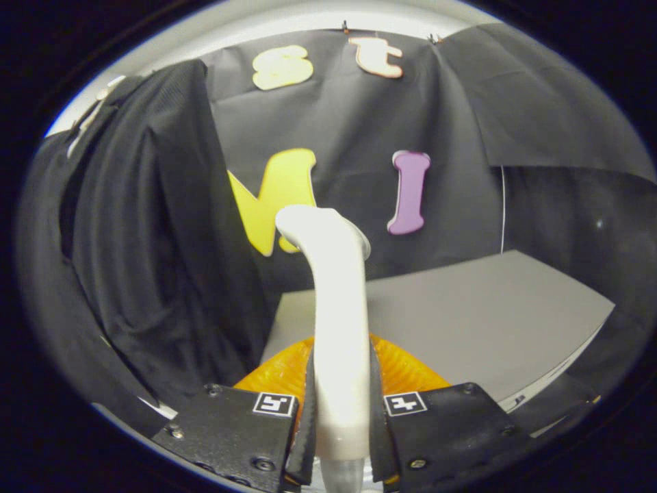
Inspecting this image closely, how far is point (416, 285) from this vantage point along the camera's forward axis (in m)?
0.362

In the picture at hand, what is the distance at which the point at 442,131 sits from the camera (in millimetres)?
556

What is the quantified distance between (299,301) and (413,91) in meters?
0.773

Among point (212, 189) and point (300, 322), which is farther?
point (300, 322)

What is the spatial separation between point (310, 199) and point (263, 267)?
0.269m

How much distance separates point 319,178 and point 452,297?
18.62 inches

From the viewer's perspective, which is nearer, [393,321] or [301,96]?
[393,321]

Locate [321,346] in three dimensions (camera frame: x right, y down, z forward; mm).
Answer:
(-4, 62, 109)

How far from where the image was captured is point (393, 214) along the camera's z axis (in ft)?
2.099

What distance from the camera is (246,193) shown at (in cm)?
57.0

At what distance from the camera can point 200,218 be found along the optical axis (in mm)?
175

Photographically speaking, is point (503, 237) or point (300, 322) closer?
point (300, 322)

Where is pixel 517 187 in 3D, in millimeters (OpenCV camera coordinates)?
(629, -235, 510)

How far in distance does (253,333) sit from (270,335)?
1.86 inches

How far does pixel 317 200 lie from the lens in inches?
23.72

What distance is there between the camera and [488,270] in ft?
1.156

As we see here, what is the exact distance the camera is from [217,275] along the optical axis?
0.197 meters

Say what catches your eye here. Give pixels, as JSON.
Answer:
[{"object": "white garment steamer", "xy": [339, 309]}, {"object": "black garment", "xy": [155, 254]}]
